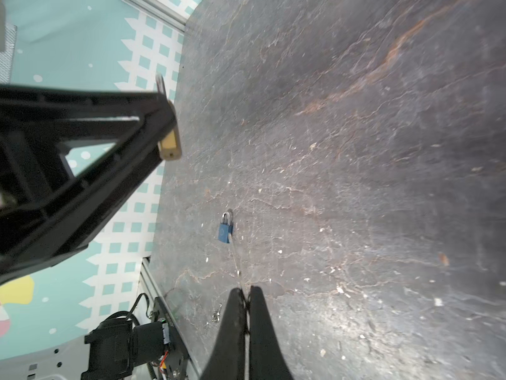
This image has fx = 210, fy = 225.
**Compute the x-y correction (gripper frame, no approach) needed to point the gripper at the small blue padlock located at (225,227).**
2.8 centimeters left and 11.0 centimeters down.

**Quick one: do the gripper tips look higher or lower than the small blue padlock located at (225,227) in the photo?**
Lower.

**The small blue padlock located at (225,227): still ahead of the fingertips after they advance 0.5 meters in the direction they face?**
No.

